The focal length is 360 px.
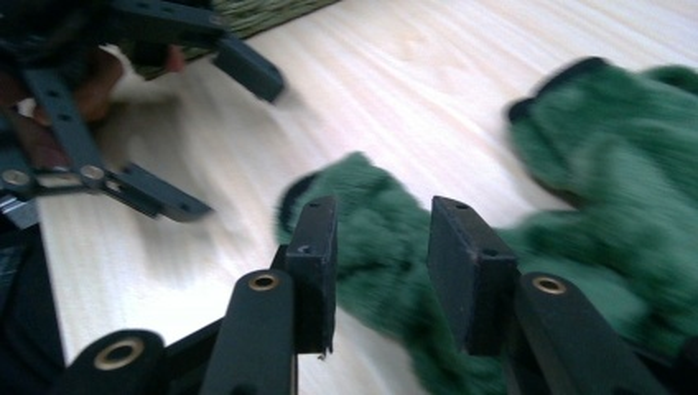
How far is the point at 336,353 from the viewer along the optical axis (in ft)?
0.48

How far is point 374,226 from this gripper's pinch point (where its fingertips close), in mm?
34

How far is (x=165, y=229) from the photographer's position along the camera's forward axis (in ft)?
0.61

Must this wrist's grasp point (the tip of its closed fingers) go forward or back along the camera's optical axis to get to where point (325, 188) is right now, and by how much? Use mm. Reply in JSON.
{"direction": "forward", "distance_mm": 44}

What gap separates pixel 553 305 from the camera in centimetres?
6.0

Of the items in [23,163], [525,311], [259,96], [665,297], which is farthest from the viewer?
[259,96]

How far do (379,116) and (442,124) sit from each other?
3.7 centimetres

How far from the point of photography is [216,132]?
21.9 centimetres

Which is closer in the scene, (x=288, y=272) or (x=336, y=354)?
(x=288, y=272)

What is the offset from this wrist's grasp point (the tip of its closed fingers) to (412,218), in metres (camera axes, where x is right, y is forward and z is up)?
(0.018, 0.035, 0.000)

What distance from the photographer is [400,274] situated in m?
0.14

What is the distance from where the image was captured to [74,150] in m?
0.14

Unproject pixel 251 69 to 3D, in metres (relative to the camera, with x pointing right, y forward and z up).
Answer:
(-0.052, 0.193, 0.070)

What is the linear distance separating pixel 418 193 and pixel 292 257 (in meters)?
0.12

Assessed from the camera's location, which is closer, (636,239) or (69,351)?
(636,239)

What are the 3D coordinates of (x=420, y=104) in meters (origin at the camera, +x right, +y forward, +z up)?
(0.044, 0.214, 0.056)

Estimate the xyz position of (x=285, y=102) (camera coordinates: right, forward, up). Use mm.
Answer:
(-39, 227, 61)

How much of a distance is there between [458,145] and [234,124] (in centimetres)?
13.4

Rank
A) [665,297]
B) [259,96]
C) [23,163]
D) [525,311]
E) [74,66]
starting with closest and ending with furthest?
[525,311]
[665,297]
[23,163]
[74,66]
[259,96]

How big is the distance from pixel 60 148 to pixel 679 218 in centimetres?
22.6

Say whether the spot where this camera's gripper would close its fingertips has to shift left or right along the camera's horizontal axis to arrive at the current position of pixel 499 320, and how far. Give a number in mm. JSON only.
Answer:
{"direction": "right", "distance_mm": 22}

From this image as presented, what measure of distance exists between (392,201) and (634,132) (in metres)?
0.10

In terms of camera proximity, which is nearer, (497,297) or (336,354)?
(497,297)

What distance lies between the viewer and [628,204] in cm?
11.6

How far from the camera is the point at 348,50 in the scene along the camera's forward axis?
247 mm

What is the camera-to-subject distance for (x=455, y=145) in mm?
195

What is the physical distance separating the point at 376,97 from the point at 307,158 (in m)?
0.06
